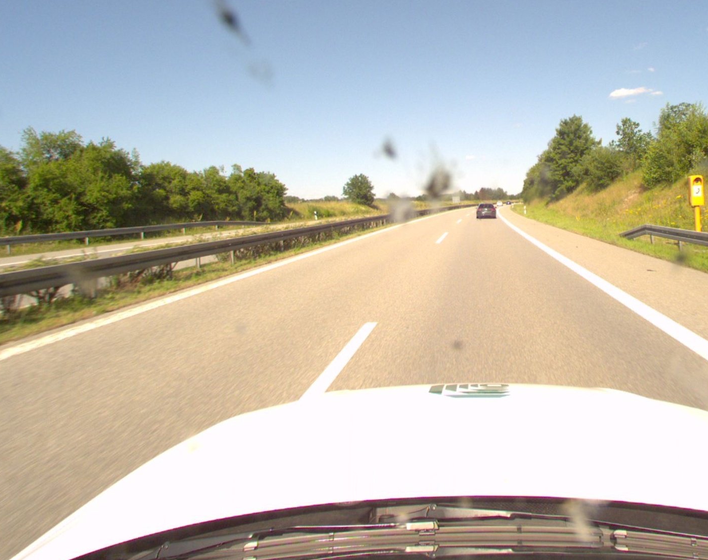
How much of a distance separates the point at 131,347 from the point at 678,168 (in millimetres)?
28659

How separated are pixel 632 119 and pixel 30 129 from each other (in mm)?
47409

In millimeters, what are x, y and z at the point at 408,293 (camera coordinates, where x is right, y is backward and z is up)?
(971, -8370, -216)

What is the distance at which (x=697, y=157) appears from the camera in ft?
70.9

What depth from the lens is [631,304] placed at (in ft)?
21.3

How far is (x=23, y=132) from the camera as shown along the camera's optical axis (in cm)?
3549

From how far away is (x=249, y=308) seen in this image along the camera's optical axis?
792cm

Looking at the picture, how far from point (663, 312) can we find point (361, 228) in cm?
2277

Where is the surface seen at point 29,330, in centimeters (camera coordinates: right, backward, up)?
(-389, -735, -53)

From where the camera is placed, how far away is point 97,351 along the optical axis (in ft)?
20.1

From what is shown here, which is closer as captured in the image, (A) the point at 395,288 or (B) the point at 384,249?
(A) the point at 395,288

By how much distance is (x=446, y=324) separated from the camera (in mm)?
6109

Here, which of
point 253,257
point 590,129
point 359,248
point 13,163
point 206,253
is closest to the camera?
point 206,253

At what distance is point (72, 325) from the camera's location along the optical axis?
7594 mm

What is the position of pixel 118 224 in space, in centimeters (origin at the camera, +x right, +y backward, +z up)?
(-1395, -3384, 369)

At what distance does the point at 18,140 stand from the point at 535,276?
36.9 m

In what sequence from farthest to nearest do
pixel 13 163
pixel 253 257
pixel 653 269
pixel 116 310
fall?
pixel 13 163
pixel 253 257
pixel 653 269
pixel 116 310

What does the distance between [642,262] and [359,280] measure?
21.9ft

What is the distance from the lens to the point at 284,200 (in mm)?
61865

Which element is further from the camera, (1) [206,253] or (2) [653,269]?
(1) [206,253]

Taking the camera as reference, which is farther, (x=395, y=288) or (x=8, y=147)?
(x=8, y=147)

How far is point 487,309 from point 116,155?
113 ft

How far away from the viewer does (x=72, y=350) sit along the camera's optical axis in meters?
6.33
